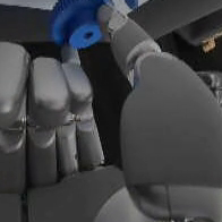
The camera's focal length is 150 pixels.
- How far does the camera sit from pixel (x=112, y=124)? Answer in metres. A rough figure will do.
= 0.83
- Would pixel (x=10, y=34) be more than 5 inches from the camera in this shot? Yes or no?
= yes
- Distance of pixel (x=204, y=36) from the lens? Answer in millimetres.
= 1103
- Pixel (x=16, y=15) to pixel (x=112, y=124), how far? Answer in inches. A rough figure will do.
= 28
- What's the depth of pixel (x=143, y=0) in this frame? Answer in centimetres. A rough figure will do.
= 24
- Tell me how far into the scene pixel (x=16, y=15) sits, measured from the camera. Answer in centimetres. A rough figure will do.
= 16
